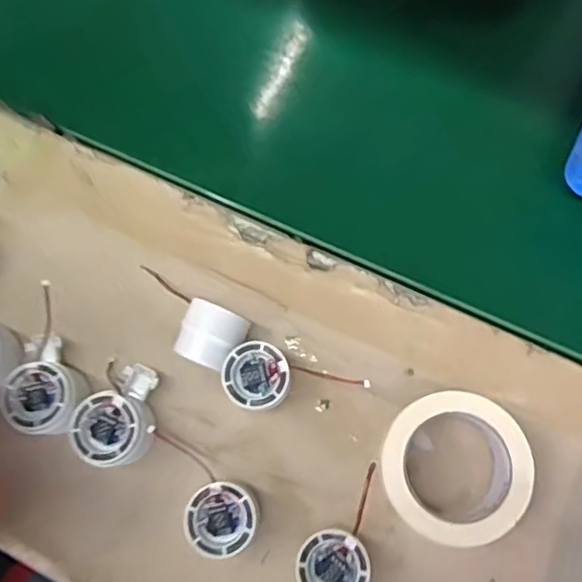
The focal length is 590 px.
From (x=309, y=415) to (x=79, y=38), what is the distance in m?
0.590

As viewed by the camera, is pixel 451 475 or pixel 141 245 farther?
pixel 141 245

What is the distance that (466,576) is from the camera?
469 mm

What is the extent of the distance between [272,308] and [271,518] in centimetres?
17.9

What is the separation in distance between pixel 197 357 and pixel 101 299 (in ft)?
0.447

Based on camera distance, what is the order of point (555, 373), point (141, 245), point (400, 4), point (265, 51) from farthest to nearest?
point (265, 51) → point (400, 4) → point (141, 245) → point (555, 373)

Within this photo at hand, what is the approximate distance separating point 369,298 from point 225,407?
0.518ft

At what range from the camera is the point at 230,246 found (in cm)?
54.0

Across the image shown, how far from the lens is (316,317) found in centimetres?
52.8

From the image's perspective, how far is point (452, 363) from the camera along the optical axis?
0.508 meters

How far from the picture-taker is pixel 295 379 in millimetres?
510

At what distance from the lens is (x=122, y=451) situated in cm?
46.4

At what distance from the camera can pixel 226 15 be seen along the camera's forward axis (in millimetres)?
891

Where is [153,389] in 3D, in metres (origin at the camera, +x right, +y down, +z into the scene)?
(-0.117, 0.084, 0.507)

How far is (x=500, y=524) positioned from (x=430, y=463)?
7.7cm

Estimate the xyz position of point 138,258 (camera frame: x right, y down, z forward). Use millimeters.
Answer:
(-139, -29, 544)

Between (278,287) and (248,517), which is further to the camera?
(278,287)

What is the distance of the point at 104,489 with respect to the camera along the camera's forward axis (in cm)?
51.9

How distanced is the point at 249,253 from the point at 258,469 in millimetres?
189

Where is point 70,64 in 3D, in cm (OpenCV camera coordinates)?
(-28.1, -28.9, 75.8)

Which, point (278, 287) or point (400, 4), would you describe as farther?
point (400, 4)

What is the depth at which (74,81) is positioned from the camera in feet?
2.477

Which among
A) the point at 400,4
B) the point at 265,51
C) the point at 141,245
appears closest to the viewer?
the point at 141,245
